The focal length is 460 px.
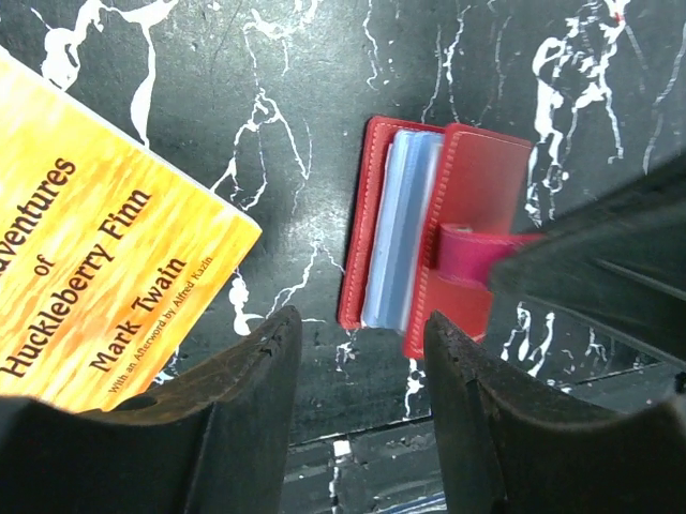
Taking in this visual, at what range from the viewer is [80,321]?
0.176 m

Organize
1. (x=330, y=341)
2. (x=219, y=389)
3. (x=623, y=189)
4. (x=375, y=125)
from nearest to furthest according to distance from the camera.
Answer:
(x=219, y=389)
(x=623, y=189)
(x=375, y=125)
(x=330, y=341)

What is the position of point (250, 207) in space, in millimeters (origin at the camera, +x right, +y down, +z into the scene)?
(-40, -22, 205)

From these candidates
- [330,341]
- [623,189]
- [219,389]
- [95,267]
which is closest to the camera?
[219,389]

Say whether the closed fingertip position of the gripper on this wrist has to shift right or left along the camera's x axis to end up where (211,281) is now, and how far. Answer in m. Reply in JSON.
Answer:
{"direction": "left", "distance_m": 0.057}

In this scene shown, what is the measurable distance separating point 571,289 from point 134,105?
0.174 m

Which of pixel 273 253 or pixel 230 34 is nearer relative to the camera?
pixel 230 34

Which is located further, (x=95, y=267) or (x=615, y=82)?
(x=615, y=82)

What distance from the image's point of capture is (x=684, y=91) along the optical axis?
0.891ft

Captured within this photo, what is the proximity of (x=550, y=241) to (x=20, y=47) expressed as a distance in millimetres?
192

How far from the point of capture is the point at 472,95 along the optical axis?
0.225 metres

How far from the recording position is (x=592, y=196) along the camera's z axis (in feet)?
0.888

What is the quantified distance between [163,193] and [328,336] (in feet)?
0.358

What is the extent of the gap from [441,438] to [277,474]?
1.62 inches

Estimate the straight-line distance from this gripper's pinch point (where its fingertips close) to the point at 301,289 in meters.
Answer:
0.080

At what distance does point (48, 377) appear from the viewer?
0.586ft

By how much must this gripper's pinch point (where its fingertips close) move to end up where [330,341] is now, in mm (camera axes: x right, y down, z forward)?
(-12, 24, 90)

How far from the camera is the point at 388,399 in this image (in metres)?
0.264

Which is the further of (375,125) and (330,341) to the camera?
(330,341)

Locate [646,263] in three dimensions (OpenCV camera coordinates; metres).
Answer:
(0.096, 0.002, 0.140)

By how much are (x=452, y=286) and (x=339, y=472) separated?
0.467 ft

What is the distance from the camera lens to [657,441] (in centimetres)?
3.4

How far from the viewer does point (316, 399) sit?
24.7 cm

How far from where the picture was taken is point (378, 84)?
0.681ft

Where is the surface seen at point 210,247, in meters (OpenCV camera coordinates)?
(-0.051, -0.003, 0.182)

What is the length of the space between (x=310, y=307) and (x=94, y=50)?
0.137 m

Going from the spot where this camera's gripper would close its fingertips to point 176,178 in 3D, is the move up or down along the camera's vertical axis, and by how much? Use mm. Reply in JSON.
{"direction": "up", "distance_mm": 47}
